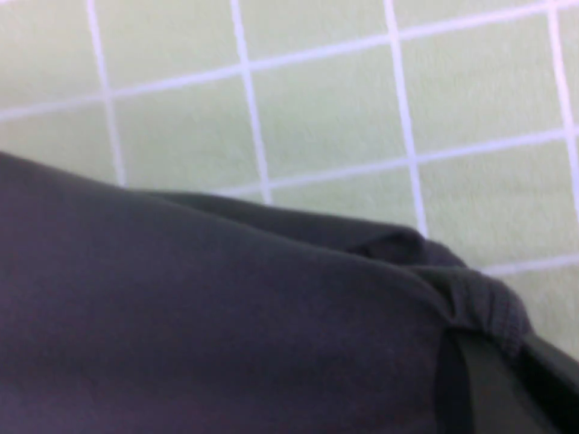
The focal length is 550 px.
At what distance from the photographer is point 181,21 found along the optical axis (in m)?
0.175

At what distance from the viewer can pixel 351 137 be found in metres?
0.170

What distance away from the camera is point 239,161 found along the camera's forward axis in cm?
17.4

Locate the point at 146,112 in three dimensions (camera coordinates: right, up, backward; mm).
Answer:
(-46, 34, -177)

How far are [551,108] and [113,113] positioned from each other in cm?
13.6

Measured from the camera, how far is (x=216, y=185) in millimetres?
175

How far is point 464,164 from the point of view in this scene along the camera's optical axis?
167 millimetres

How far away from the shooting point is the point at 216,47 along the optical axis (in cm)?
17.4

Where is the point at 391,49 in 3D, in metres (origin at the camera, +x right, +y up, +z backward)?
(0.031, 0.051, -0.168)

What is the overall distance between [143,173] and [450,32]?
0.105 meters

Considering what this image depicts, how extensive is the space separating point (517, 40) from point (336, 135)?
0.060 meters

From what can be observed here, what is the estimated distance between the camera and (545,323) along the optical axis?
16.6 centimetres

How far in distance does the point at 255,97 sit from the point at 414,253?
6.9cm

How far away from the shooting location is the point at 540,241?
165 millimetres

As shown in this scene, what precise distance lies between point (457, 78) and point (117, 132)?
0.354 feet

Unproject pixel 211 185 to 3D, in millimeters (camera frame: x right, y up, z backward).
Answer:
(-25, 10, -175)

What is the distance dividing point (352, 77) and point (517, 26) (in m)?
0.050

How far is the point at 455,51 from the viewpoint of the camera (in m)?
0.166
